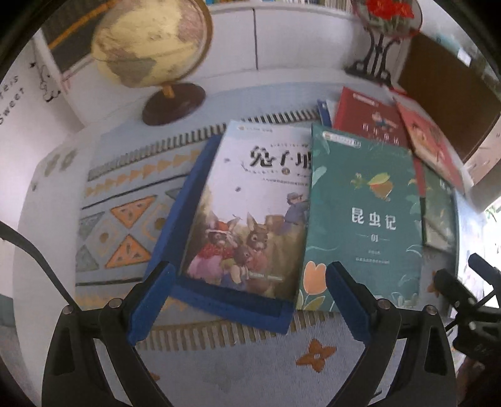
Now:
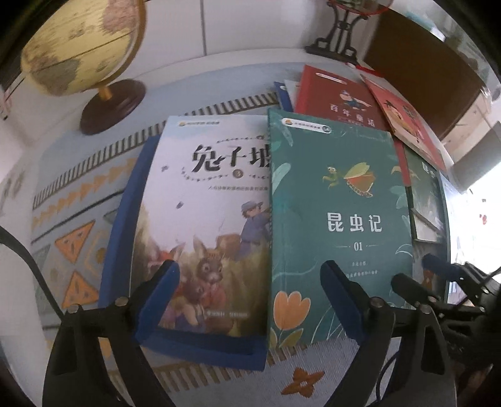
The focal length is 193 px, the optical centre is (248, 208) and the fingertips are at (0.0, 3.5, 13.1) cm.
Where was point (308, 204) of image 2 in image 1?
[338, 199]
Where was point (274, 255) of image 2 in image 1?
[308, 235]
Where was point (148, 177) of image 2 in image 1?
[212, 166]
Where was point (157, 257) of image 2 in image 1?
[215, 226]
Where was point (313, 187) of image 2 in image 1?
[343, 187]
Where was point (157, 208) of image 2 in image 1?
[219, 190]
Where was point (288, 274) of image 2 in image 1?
[317, 249]
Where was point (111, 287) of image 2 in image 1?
[164, 250]
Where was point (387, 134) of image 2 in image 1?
[408, 152]
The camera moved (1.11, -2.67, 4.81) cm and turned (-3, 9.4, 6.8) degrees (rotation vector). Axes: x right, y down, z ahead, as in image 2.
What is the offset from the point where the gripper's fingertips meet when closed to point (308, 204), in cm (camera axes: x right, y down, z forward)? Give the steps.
Match in image 1: (338, 199)
Lens distortion: small
With the camera's turn undone = (338, 199) rotated by (3, -9.4, -6.8) degrees = (300, 181)
Shift in y = 181 - 204 = -23 px
Pixels from centre = 181 - 208 = -27 px
Depth = (focal length * move down - pixels from centre * move ahead) / shift = (193 * (-2.67) - (-27) * 4.81) / (-23) = (-515.31 - (-129.87)) / (-23) = -385.44 / (-23) = 16.8 cm
Right of the camera ~ 5.4 cm
Down from the camera ~ -0.4 cm
Offset = (right, down, depth) - fingertips = (5.4, -0.4, 16.8) - (0.0, 3.5, 13.1) = (5.4, -3.9, 3.7) cm
If I closed now, would that point be between the fingertips? no
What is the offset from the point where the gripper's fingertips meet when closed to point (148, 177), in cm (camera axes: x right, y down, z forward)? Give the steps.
Match in image 1: (212, 166)
Lens distortion: too large to triangulate
Estimated depth ~ 17.2 cm
Right of the camera ~ -10.0 cm
Down from the camera ~ -3.1 cm
Offset = (right, down, depth) - fingertips = (-10.0, -3.1, 17.2) - (0.0, 3.5, 13.1) = (-10.0, -6.6, 4.1) cm
If I closed now, would that point be between the fingertips? no
